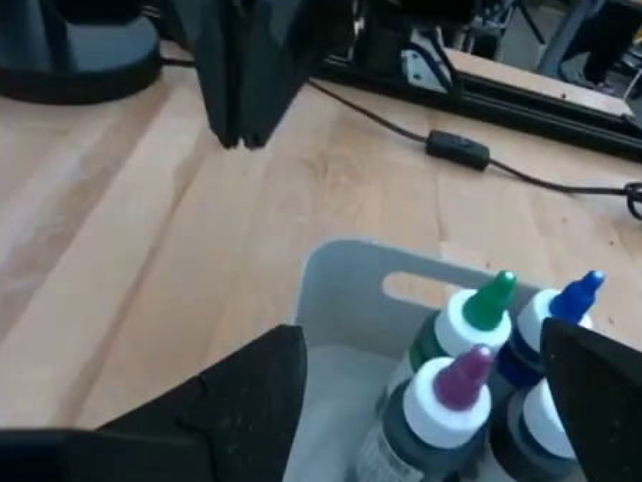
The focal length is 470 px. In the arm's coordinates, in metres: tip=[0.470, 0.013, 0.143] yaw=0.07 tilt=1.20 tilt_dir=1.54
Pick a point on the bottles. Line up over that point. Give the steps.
Bottles: at (425, 348)
Where the gripper would land: below the image
Offset right in the image ≈ 0.023 m
Offset up in the image ≈ 0.044 m
Image right, in the arm's axes = (cos(yaw), sin(yaw)) = (cos(0.07), sin(0.07)) = (0.998, 0.070)
Image up, in the arm's axes = (-sin(yaw), cos(yaw)) = (-0.070, 0.998)
Move = offset right × image right + offset up × image up = 0.023 × (0.998, 0.070) + 0.044 × (-0.070, 0.998) = (0.020, 0.046) m
Goal = tip + move = (0.470, 0.013) + (0.020, 0.046) = (0.490, 0.059) m
Length of the move = √(0.020² + 0.046²) = 0.050 m
Lined up before the move (within 0.02 m)? 0.050 ≥ 0.02, so no
